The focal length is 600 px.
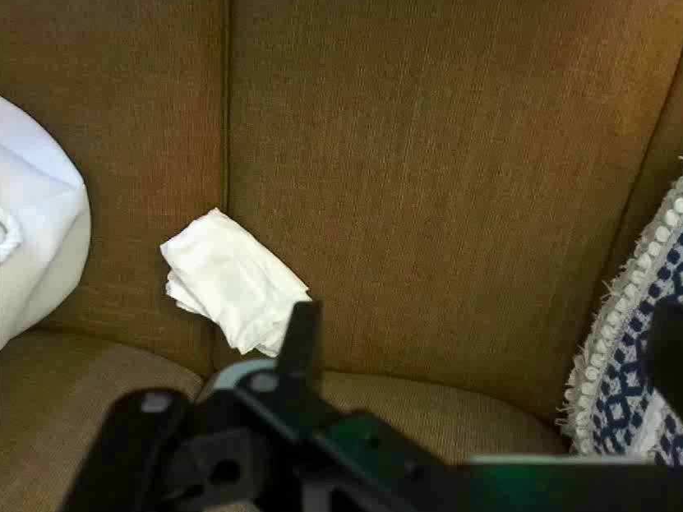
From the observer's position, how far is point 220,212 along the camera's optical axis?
0.860 m

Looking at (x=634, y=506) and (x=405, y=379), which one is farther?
(x=405, y=379)

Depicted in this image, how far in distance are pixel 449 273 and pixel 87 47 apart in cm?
57.0

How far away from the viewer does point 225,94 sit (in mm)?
816

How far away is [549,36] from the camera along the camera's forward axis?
2.295ft

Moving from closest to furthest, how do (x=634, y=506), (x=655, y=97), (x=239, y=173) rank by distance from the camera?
(x=634, y=506) → (x=655, y=97) → (x=239, y=173)

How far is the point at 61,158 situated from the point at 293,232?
1.094 ft

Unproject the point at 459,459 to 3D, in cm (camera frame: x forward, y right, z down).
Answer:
(74.3, 14.8, 25.5)

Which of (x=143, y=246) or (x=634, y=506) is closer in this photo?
(x=634, y=506)

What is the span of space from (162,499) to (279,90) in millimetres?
743

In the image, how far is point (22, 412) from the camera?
2.600 ft

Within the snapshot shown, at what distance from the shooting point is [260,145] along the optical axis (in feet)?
2.676

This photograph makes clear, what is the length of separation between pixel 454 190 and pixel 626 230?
0.750 ft

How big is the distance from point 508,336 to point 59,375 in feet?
2.066

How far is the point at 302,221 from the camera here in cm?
83.0

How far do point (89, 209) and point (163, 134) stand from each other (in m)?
0.156

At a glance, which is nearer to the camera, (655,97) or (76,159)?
(655,97)

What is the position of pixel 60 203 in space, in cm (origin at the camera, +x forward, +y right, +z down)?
(80.8, -36.6, -6.9)

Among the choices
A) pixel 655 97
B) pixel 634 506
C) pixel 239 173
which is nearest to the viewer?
pixel 634 506

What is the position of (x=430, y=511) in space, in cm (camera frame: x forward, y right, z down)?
(7.5, 1.1, 3.2)

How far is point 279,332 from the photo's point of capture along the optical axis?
844mm

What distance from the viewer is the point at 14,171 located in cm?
77.3

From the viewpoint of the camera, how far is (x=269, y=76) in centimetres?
78.6
